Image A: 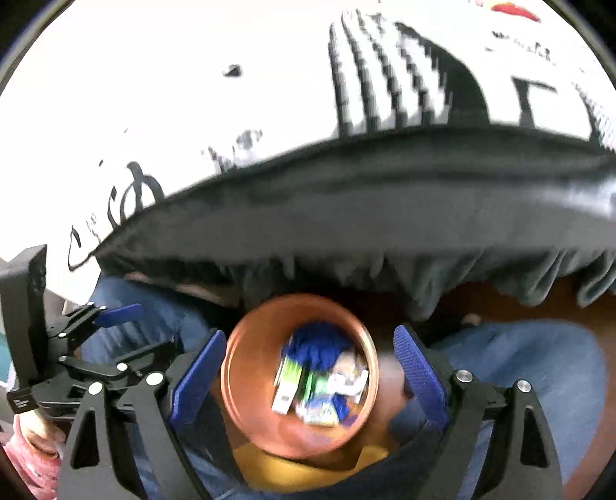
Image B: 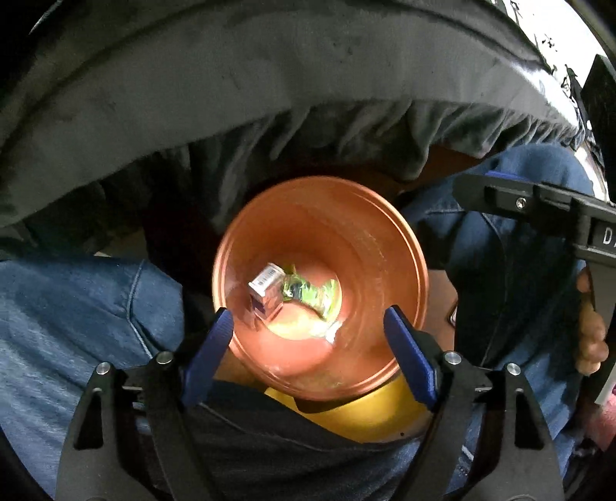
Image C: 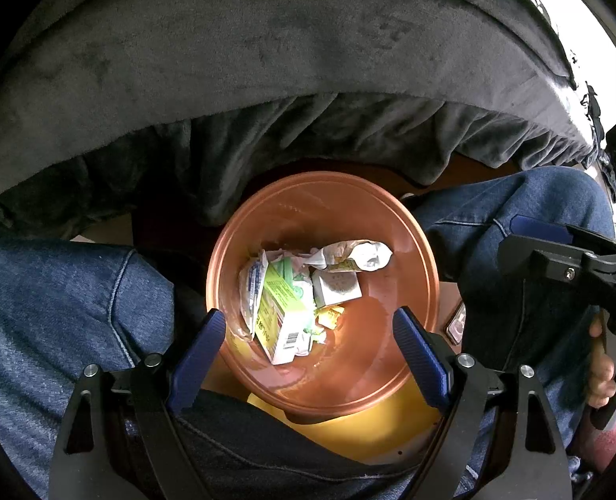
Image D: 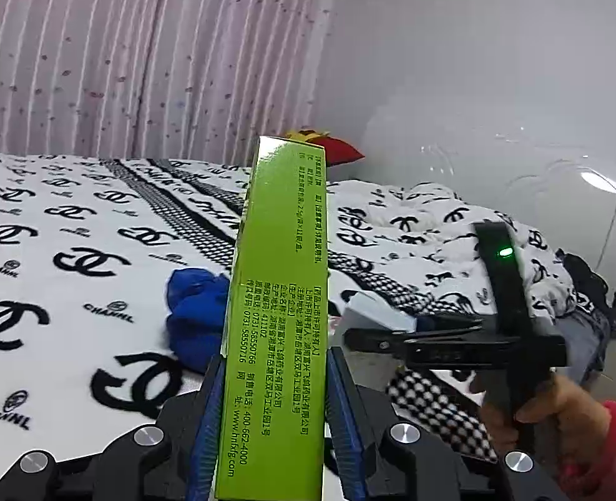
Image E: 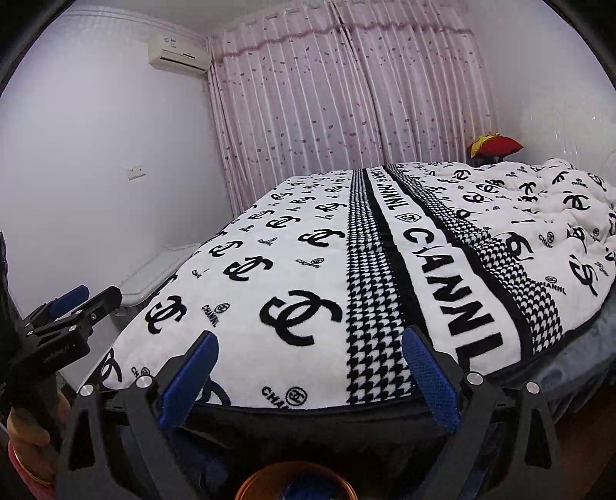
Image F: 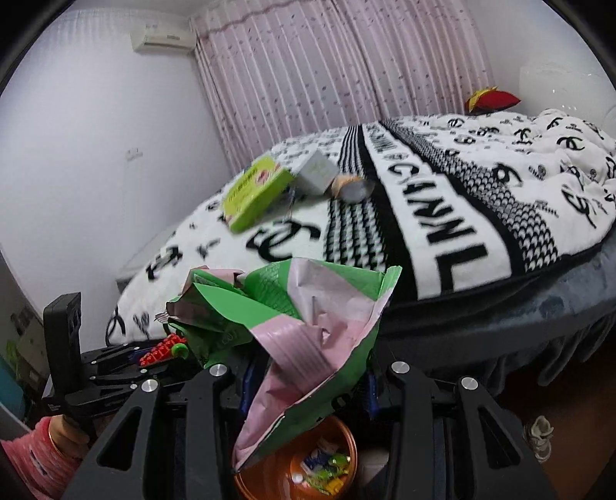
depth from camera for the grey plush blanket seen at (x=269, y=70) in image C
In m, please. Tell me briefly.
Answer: Close to 0.110 m.
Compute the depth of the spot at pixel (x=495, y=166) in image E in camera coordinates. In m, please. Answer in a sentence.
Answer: The depth is 0.908 m.
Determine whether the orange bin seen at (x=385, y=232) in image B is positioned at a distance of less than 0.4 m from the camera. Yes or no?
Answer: yes
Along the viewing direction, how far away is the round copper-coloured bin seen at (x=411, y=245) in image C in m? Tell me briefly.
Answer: Maybe 0.263 m.
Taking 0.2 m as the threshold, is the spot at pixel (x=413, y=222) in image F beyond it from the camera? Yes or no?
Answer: yes
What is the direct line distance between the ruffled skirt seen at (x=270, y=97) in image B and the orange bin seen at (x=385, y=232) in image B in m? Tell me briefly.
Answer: Estimated: 0.212 m.
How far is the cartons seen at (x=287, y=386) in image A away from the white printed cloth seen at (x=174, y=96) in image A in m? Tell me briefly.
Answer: 0.456 m or so.
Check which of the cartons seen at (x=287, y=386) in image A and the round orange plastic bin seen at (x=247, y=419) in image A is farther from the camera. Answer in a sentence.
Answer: The cartons are the farther one.
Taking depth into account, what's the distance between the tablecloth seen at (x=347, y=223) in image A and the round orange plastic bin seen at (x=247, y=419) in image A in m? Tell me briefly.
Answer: Best guess: 0.330 m.
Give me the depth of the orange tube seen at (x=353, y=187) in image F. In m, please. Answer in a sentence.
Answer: I'd say 0.346 m.
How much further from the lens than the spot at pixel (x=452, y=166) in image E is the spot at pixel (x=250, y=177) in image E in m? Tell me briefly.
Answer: Looks like 1.439 m.
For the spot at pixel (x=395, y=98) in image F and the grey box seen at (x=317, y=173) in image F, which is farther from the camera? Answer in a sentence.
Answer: It's the spot at pixel (x=395, y=98) in image F.
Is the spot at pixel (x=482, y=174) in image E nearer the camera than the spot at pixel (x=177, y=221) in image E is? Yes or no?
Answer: yes
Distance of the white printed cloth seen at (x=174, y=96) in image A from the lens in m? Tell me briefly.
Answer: Depth: 0.178 m.
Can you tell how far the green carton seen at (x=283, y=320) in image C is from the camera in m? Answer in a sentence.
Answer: I'd estimate 0.264 m.
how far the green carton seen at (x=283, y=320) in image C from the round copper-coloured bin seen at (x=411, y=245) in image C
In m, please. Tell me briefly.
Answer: Straight line: 0.170 m.
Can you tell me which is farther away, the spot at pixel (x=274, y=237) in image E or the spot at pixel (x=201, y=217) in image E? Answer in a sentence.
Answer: The spot at pixel (x=201, y=217) in image E is farther.
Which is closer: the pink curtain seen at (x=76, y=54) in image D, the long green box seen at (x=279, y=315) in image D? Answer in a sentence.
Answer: I'd say the long green box.
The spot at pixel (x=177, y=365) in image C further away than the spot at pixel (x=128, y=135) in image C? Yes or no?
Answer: no
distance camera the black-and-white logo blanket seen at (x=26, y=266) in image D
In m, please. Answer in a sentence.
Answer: It's about 0.433 m away.
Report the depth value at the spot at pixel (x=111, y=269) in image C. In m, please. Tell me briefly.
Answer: Looks like 0.125 m.
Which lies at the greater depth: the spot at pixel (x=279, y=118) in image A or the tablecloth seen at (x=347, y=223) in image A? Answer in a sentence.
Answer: I think the tablecloth seen at (x=347, y=223) in image A.
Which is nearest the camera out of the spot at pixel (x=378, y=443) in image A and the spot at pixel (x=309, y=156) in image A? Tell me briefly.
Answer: Going with the spot at pixel (x=309, y=156) in image A.
